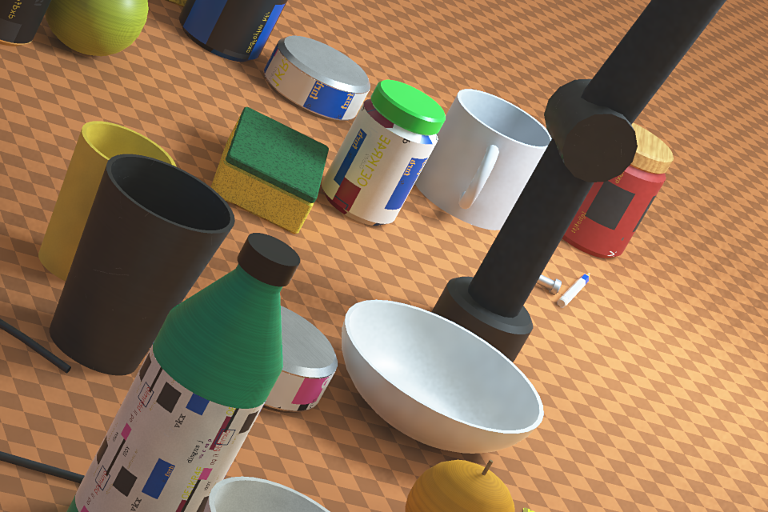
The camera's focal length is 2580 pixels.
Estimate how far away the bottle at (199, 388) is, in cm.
134.2
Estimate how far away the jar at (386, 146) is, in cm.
195.3
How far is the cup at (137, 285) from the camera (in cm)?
156.2
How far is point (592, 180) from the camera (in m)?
1.780
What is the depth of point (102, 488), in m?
1.361
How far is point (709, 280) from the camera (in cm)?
221.5
